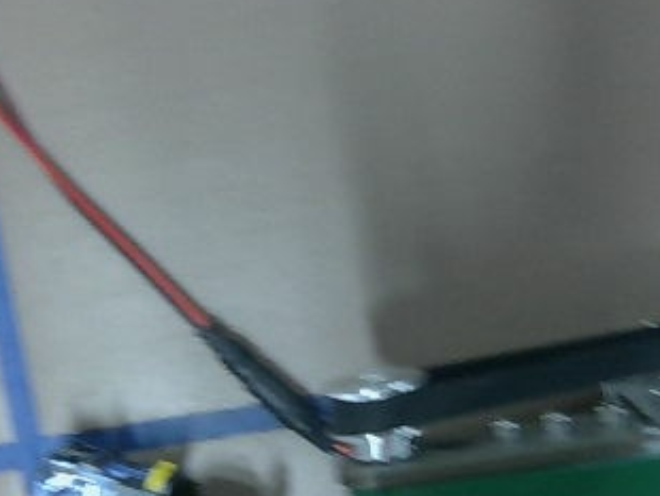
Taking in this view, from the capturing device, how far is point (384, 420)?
0.864 ft

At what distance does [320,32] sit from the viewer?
327 mm

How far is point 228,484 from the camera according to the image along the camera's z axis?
0.34 metres

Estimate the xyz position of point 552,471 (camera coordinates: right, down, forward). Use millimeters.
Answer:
(60, 60, 261)

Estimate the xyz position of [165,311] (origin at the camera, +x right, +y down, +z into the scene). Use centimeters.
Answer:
(-5.6, 2.2, 33.7)

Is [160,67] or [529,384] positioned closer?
[529,384]

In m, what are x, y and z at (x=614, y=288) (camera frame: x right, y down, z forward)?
(0.095, 0.014, 0.328)

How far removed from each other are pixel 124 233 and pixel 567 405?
6.15 inches

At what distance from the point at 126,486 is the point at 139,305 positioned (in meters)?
0.06

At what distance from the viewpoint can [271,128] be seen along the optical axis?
33.0 cm

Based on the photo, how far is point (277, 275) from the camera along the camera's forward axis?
334 mm

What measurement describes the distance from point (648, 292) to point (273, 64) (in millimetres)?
146

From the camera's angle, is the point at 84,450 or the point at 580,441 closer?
the point at 580,441

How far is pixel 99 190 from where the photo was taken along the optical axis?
0.33 meters

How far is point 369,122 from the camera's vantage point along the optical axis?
1.078 ft

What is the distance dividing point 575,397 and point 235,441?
121 millimetres

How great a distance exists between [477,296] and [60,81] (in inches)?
6.13

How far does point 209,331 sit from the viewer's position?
0.33 m

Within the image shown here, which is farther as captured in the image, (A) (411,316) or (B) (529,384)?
(A) (411,316)

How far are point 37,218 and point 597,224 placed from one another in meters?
0.19

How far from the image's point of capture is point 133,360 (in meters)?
0.34
